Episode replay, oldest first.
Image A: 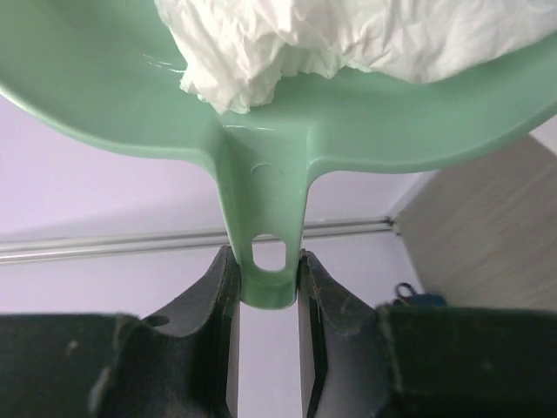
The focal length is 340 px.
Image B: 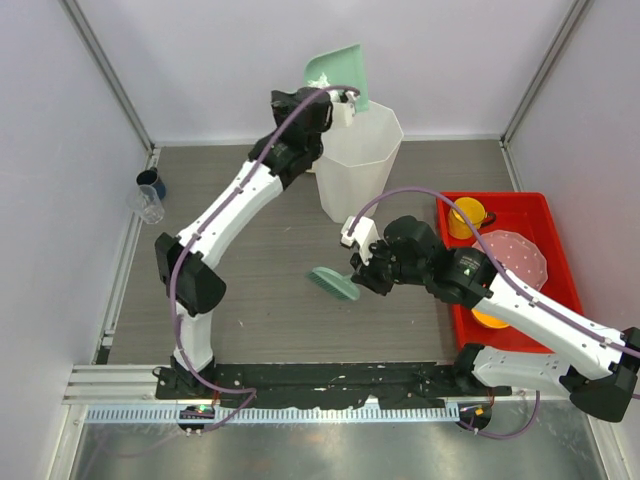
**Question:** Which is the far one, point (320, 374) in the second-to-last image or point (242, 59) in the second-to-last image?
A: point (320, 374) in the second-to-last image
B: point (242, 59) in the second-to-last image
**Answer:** B

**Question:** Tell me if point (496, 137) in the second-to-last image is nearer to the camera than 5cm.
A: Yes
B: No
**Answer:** B

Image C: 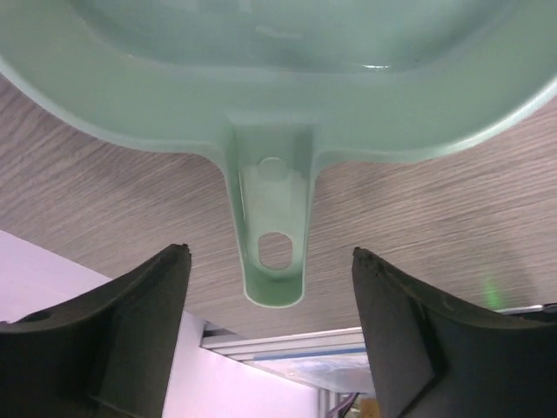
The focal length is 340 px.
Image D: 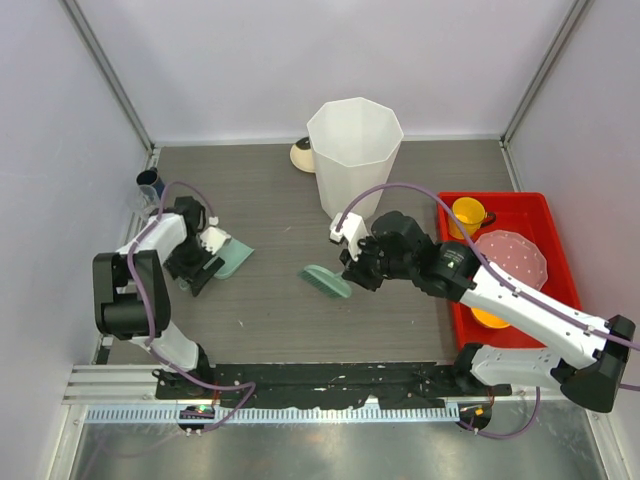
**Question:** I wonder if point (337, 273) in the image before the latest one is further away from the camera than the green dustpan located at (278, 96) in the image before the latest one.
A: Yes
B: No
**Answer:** A

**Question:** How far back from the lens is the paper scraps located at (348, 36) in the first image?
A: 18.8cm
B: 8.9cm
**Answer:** B

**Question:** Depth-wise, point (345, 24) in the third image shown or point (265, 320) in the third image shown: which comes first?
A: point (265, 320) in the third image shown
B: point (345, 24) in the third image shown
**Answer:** B

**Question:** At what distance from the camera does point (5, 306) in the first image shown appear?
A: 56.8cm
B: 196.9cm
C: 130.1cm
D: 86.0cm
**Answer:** A

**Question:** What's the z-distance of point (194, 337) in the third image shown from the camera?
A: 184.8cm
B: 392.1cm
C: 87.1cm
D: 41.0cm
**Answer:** D

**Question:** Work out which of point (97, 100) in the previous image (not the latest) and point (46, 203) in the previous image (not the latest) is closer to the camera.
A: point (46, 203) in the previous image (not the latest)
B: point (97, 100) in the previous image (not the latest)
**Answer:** B

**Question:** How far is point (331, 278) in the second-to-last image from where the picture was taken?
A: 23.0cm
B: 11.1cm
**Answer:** A

